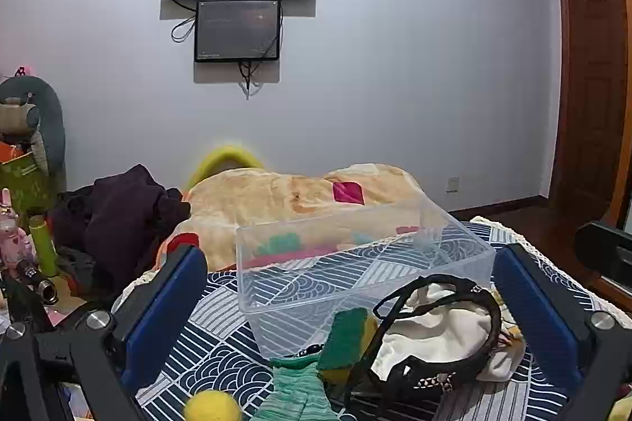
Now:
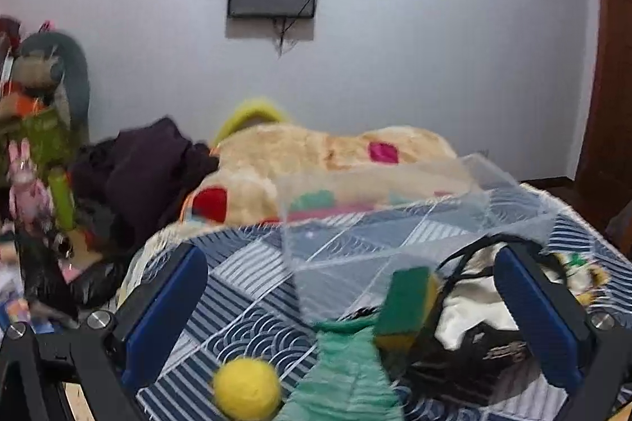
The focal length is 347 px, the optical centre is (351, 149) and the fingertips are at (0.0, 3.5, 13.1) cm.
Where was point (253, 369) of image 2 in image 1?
[217, 399]
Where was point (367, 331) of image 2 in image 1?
[313, 366]
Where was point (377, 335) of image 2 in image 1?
[320, 370]
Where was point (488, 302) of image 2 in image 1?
[423, 337]
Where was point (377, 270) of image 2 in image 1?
[329, 310]
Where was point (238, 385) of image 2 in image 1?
[206, 413]
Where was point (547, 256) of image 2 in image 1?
[479, 293]
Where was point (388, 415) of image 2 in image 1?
out of view
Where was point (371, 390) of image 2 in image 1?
[317, 417]
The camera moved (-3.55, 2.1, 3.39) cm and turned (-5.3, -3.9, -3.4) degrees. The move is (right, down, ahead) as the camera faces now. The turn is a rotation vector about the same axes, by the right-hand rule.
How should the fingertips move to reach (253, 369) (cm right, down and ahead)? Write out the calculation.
Match in image 1: (217, 399)
Lens distortion: too large to triangulate
Depth ≈ 19.3 cm
Right of the camera ≈ -6.6 cm
Down from the camera ≈ 14.9 cm
Offset = (right, down, depth) - fingertips = (-6.6, 14.9, 19.3) - (0.0, 3.5, 13.1) = (-6.6, 11.4, 6.2) cm
Between the fingers? no
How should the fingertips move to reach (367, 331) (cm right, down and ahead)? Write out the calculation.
Match in image 1: (313, 366)
Lens distortion: too large to triangulate
Depth ≈ 23.2 cm
Right of the camera ≈ 1.2 cm
Down from the camera ≈ 13.6 cm
Offset = (right, down, depth) - fingertips = (1.2, 13.6, 23.2) - (0.0, 3.5, 13.1) = (1.2, 10.1, 10.1) cm
Between the fingers? no
